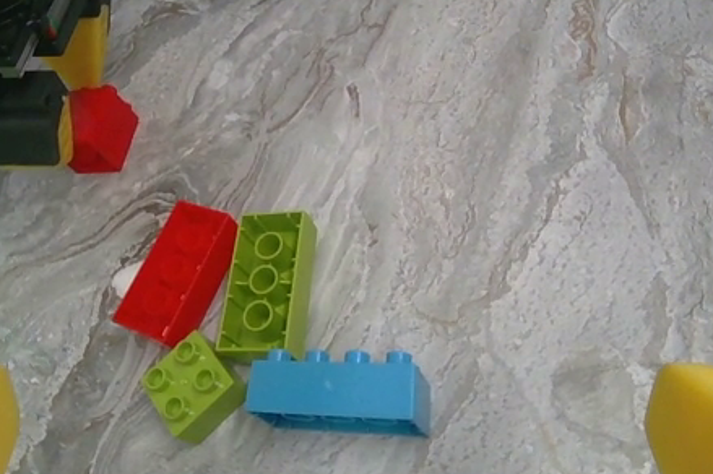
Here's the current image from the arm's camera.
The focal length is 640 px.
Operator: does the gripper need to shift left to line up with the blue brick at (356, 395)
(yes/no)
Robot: no
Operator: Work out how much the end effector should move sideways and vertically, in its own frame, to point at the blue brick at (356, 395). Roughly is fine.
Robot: 1 cm right, then 10 cm down
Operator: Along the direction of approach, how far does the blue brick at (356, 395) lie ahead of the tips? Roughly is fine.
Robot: roughly 10 cm
